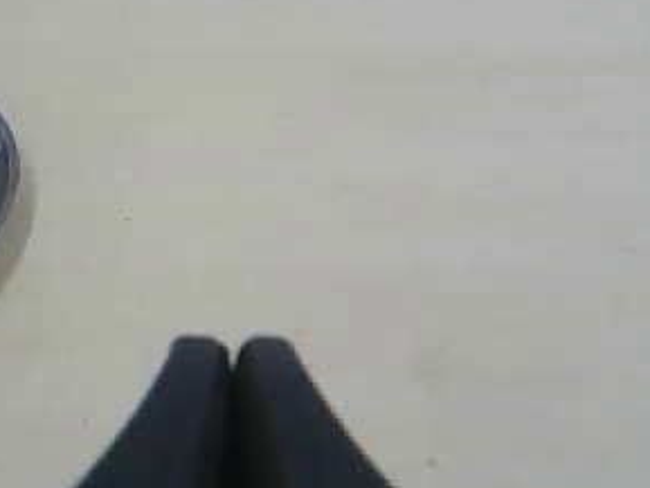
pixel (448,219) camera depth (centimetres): 44.8
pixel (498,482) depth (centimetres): 34.8
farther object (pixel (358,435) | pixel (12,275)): pixel (12,275)
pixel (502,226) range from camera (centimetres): 44.6
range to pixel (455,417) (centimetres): 36.7
